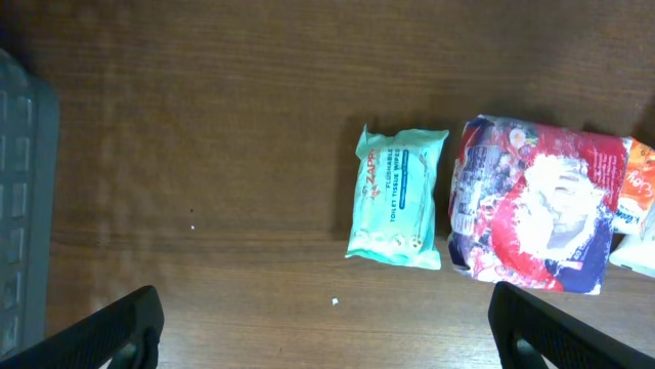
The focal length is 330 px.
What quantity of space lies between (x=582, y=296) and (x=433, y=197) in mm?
179

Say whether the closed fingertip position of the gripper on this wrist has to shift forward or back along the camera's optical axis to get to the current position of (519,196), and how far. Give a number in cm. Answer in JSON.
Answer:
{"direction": "forward", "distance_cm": 16.2}

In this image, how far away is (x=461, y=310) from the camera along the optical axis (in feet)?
1.057

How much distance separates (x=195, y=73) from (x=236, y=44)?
0.047 metres

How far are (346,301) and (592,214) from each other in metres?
0.219

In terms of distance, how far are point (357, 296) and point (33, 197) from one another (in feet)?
1.000

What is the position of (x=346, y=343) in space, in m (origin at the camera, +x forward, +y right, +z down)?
(0.322, 0.017, 0.154)

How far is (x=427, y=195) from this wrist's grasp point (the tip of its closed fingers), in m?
0.206

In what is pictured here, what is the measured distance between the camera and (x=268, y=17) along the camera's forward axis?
0.313 metres

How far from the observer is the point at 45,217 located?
307 millimetres

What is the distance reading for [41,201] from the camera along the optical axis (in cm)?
29.9

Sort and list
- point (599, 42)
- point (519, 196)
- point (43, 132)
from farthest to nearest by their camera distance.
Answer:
point (599, 42) > point (43, 132) > point (519, 196)

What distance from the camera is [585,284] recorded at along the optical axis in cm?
27.0

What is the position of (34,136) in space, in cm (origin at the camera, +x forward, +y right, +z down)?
(28.1, -25.2, -4.2)

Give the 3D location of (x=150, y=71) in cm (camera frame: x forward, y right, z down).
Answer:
(31.3, -16.9, -10.8)

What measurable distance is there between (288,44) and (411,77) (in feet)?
0.399

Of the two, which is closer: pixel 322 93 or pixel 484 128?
pixel 484 128

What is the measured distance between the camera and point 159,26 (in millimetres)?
312

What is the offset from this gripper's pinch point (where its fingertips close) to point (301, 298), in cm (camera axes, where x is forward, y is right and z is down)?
(22.5, -2.6, 7.5)

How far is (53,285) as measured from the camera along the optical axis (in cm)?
31.6

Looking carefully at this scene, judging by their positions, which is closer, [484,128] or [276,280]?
[484,128]

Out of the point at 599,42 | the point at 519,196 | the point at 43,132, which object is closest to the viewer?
the point at 519,196

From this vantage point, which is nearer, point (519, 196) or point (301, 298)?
point (519, 196)

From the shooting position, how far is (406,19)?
314 mm

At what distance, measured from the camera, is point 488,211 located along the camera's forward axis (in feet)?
0.856

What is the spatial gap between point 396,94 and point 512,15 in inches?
5.29

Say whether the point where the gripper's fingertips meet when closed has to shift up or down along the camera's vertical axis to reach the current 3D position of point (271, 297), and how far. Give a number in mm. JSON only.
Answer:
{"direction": "down", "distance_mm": 74}
